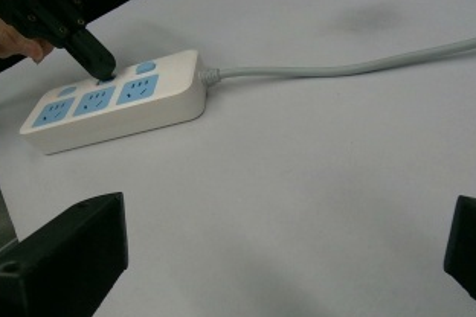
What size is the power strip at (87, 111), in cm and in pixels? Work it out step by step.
Actual size ≈ 16.8 cm
Edge pixels: (19, 130), (201, 81)
Size in the image = √((201 − 19)² + (130 − 81)²) = 188 px
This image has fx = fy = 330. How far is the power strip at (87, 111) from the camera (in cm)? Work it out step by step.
Distance from the camera = focal length × actual size ÷ size in the image = 330 × 16.8 ÷ 188 = 29.5 cm
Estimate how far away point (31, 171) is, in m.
0.303
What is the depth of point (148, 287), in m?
0.193
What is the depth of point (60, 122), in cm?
28.0
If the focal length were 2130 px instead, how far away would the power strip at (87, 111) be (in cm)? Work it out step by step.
Distance from the camera = focal length × actual size ÷ size in the image = 2130 × 16.8 ÷ 188 = 190.3 cm
